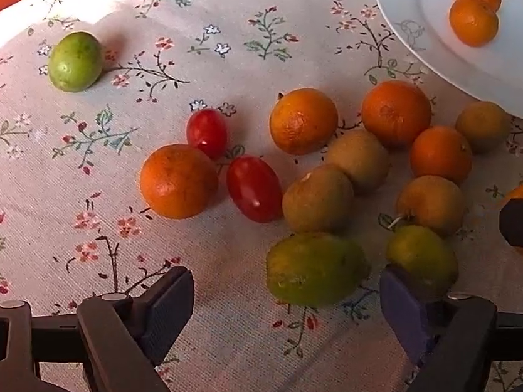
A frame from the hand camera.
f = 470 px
Question: depth from camera for the green fruit seen at (315, 270)
Answer: About 16.0 cm

Question: will need to grip the green fruit seen at (315, 270), how wide is it
Answer: About 2.7 cm

Question: how far apart the orange seen at (179, 179) and the green fruit seen at (315, 270)
Answer: About 6.2 cm

Question: The orange seen at (179, 179) — how wide is it in reality?
Answer: About 3.0 cm

Question: How far away does the orange seen at (179, 179) sit from the point where this was shot?
Answer: About 17.6 cm

